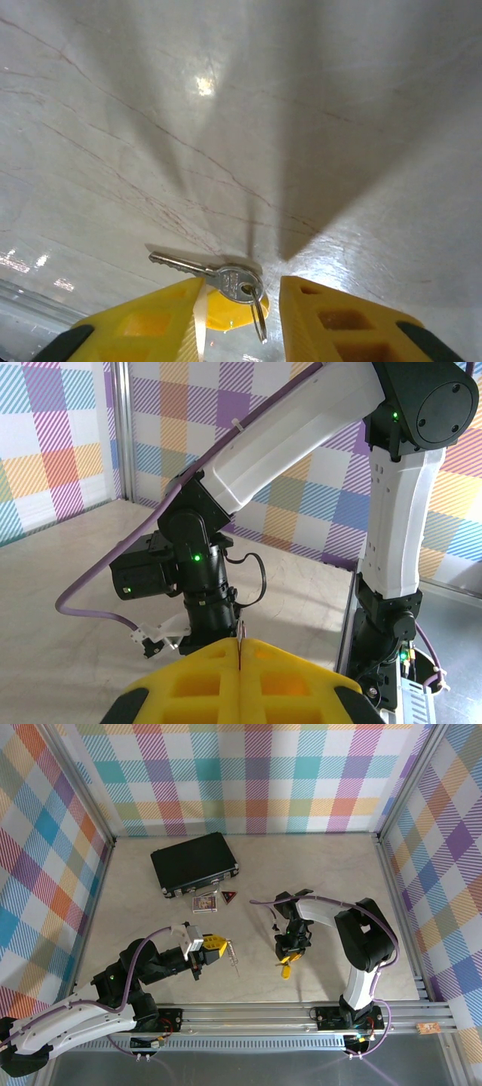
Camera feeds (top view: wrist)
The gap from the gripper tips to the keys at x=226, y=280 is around 1.0 centimeters.
